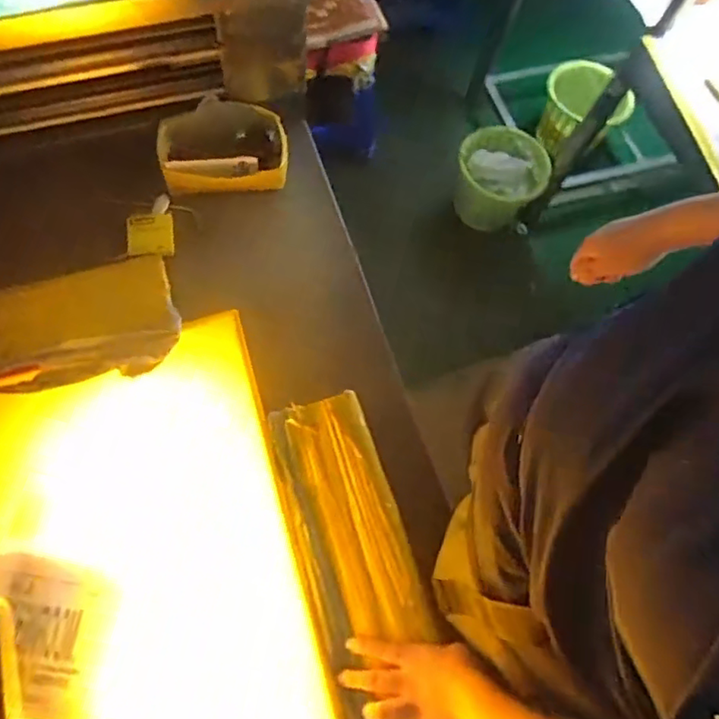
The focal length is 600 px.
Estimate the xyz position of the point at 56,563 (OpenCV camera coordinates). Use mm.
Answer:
(-355, 231, 717)

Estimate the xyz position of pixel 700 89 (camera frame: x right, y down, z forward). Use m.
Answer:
(0.708, -0.569, 1.224)

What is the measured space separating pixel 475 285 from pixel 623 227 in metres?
1.347

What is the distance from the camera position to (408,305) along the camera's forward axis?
1.986 meters

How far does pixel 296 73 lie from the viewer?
919 mm

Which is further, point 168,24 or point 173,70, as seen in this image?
point 173,70

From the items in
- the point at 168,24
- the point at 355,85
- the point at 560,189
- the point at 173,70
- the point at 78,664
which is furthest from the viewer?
the point at 560,189

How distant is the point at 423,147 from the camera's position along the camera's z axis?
6.034ft

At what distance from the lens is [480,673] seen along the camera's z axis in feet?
2.136

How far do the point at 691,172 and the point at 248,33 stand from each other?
61.44 inches

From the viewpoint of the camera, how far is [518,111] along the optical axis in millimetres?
2295

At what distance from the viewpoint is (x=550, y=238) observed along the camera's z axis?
1947 mm

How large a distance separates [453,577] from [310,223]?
58.8 centimetres

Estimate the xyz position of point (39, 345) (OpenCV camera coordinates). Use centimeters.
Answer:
(-47.5, -2.5, 86.8)

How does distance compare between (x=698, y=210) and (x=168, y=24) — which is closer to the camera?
(x=698, y=210)

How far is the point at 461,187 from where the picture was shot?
191.8 centimetres

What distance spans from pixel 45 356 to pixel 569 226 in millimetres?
1622

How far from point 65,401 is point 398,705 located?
560 millimetres

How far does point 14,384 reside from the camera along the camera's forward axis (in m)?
0.836

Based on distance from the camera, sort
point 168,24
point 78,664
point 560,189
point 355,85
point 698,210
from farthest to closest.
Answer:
point 560,189 > point 355,85 > point 168,24 > point 78,664 > point 698,210

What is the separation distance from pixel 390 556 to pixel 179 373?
1.247 feet

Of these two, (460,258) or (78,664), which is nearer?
(78,664)

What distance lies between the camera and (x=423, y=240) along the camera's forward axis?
1961 mm
